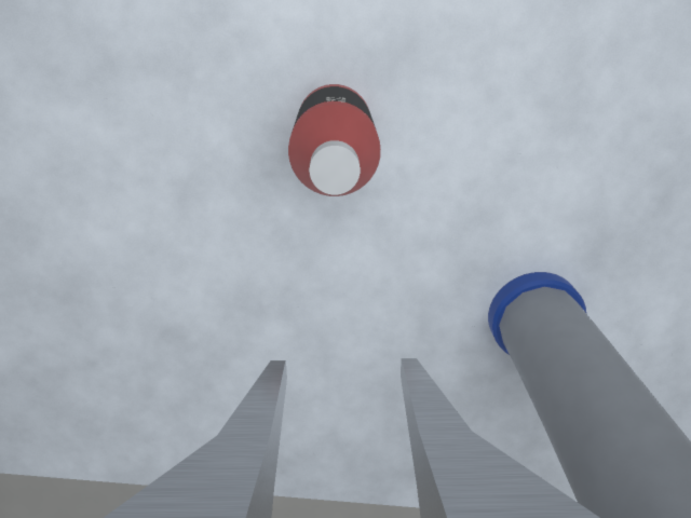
camera to the bottle at (334, 141) distance pls
I need it in centimetres. Answer: 33.3 centimetres
How much distance separates the camera from pixel (545, 121) in centimetres? Answer: 47.2 centimetres
What's the camera's distance to pixel (402, 474) in centimetres? Answer: 63.3 centimetres
Estimate the true distance between pixel (402, 474) and the bottle at (334, 141). I need it in centimetres. Answer: 44.0 centimetres
which one closer to camera, pixel (343, 298) or pixel (91, 40)? Answer: pixel (91, 40)
distance pixel (545, 121) and pixel (91, 40)
I need it in centimetres. Answer: 37.5 centimetres
Could you check which is nearer to the camera, pixel (596, 110) or pixel (329, 399)? Answer: pixel (596, 110)
